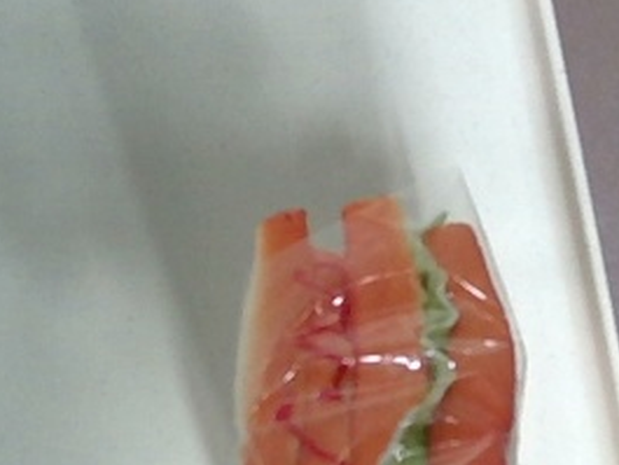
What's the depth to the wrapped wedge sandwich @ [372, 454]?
13.0 cm

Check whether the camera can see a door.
No

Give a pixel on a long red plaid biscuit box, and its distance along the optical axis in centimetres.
I don't see any long red plaid biscuit box in this image.

